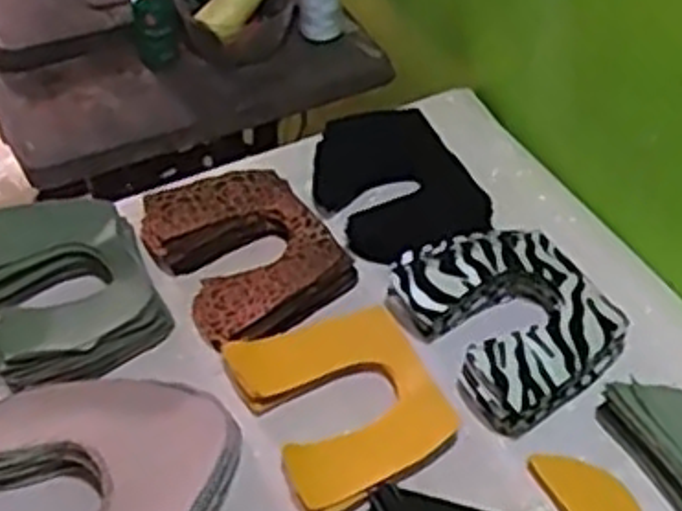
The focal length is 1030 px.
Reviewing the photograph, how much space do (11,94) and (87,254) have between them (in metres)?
0.309

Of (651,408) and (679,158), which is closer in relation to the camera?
(651,408)

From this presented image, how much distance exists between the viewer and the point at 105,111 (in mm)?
1040

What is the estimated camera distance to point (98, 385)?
735 mm

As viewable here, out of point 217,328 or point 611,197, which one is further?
point 611,197

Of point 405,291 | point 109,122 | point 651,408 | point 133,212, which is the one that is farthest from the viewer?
point 109,122

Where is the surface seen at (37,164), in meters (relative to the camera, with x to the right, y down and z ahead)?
(-0.304, -0.091, 1.031)

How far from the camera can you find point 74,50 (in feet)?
3.592

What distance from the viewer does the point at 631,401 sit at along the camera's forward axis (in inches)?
28.05

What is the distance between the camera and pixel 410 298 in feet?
2.566

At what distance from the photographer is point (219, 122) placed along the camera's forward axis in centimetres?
105.2

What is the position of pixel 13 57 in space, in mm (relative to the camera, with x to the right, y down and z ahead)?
(-346, -209, 1087)

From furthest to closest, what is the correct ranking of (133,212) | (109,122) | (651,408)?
(109,122) > (133,212) > (651,408)

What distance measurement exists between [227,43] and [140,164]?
168 millimetres

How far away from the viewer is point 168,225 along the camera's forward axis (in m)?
0.867

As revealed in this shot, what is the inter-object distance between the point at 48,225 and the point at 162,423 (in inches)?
8.55

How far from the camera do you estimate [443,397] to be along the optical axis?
2.413 feet

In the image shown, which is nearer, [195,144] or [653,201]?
[653,201]

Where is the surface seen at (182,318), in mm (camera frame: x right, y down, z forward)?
(-132, 53, 862)

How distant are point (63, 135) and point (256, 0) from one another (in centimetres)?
25.3

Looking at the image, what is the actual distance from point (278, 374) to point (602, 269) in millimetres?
277

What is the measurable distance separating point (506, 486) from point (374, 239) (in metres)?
0.262

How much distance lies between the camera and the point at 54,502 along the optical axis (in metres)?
0.707
